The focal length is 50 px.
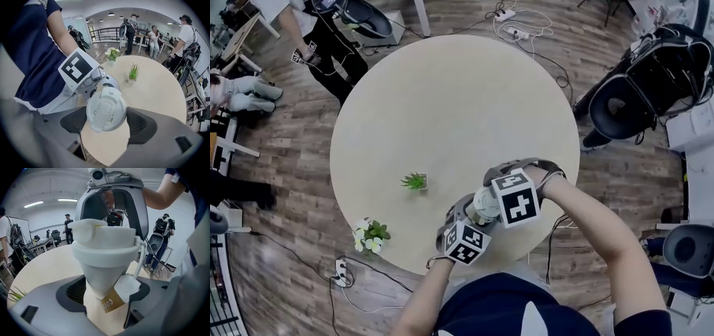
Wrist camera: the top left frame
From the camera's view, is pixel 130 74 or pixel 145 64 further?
pixel 145 64

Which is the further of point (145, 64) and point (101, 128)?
point (145, 64)

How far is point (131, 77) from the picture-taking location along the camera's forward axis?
10.64 inches

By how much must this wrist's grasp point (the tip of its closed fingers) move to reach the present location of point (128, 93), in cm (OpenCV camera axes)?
(14.0, 1.0, 17.3)

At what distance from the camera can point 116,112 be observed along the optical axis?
0.257ft

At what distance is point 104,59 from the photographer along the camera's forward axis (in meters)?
1.687

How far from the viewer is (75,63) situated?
0.087m

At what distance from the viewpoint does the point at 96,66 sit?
0.102 m

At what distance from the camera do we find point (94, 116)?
77 millimetres

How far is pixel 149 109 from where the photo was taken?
0.212 metres

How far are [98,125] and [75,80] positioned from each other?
9.9 centimetres

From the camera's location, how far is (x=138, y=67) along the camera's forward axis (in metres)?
0.377

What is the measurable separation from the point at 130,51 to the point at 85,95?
2.001m

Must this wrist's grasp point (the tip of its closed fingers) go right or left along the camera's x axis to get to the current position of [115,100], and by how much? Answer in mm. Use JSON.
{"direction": "right", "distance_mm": 23}

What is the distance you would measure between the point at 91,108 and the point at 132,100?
252 mm

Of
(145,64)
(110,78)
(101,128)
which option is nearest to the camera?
(101,128)

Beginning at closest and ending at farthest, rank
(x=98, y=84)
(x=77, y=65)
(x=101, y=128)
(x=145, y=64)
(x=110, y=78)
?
(x=101, y=128), (x=77, y=65), (x=110, y=78), (x=98, y=84), (x=145, y=64)

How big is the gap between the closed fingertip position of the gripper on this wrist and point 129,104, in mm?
205

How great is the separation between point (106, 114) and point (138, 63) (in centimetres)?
50.0

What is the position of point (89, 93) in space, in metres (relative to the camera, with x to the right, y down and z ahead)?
(-0.050, 0.032, 0.144)

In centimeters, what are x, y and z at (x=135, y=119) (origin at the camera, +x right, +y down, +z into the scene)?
(4.3, 5.5, 5.7)

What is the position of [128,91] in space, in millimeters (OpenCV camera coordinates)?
(137, 54, 284)

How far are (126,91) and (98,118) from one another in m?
0.253

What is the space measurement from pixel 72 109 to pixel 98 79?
0.082 metres

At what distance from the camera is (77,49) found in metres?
0.079

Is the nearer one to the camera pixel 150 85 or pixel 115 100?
pixel 115 100

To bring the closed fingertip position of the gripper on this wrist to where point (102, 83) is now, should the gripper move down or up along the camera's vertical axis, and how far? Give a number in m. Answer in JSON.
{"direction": "up", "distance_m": 0.051}
